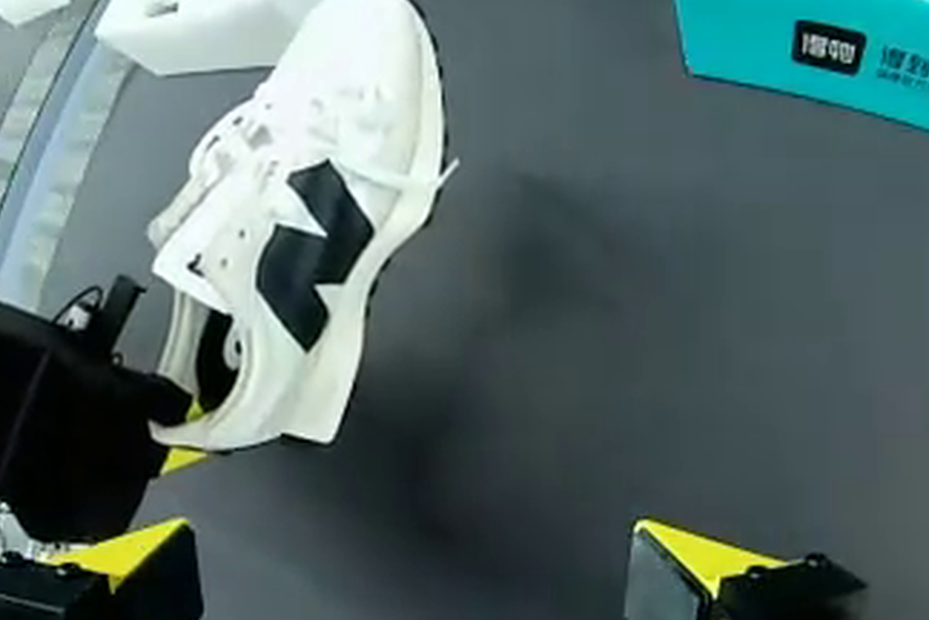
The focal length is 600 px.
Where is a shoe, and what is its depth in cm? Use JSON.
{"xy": [311, 182], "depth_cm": 30.1}
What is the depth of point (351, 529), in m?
0.517
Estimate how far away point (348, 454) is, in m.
0.535
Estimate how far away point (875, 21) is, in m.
0.290
